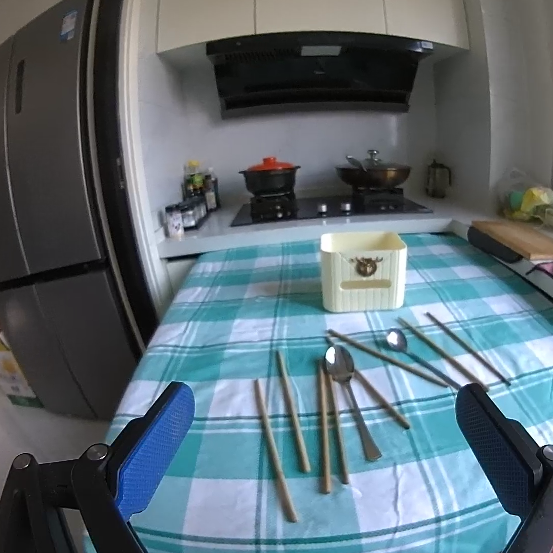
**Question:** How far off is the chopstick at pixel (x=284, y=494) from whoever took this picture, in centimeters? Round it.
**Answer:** About 27 cm from the camera.

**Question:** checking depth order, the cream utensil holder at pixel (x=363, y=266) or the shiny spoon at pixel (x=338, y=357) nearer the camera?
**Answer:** It looks like the shiny spoon is nearer.

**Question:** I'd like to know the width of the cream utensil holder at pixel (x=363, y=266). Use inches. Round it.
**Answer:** The cream utensil holder at pixel (x=363, y=266): about 6 in.

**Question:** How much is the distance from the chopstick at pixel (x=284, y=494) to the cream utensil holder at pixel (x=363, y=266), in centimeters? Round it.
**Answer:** roughly 40 cm

